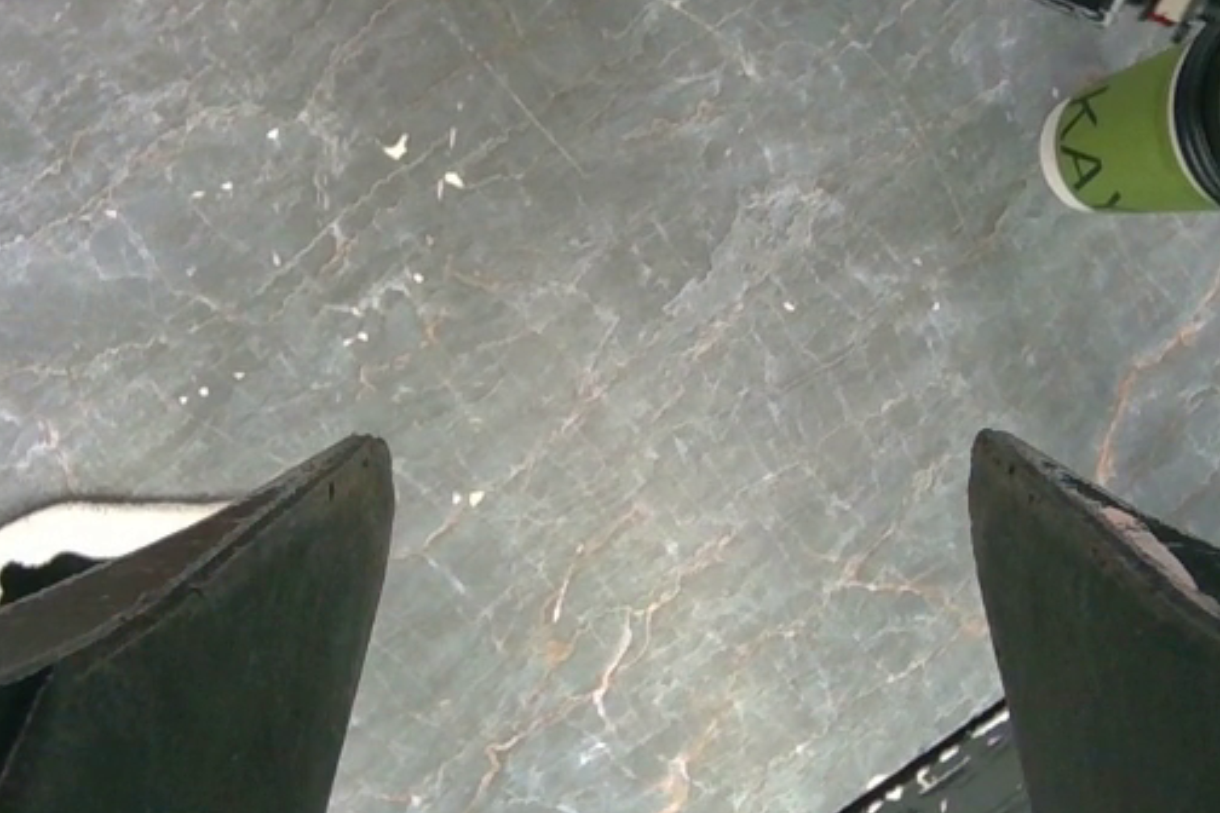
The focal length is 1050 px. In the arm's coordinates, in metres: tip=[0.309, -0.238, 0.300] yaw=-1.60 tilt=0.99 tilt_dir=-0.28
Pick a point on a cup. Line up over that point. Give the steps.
Cup: at (1211, 129)
Going straight down, the gripper lands at: (423, 417)
Gap right in the image ≈ 0.299 m
Gap up in the image ≈ 0.116 m
Image right, in the arm's axes = (cos(yaw), sin(yaw)) = (cos(-1.60), sin(-1.60)) = (-0.029, -1.000)
Image up, in the arm's axes = (-sin(yaw), cos(yaw)) = (1.000, -0.029)
Move = gap right × image right + gap up × image up = 0.299 × (-0.029, -1.000) + 0.116 × (1.000, -0.029) = (0.107, -0.302) m
Goal = tip + move = (0.309, -0.238) + (0.107, -0.302) = (0.416, -0.540) m
Distance to move = √(0.107² + (-0.302)²) = 0.320 m
Lined up already (within 0.02 m)? 0.320 ≥ 0.02, so no
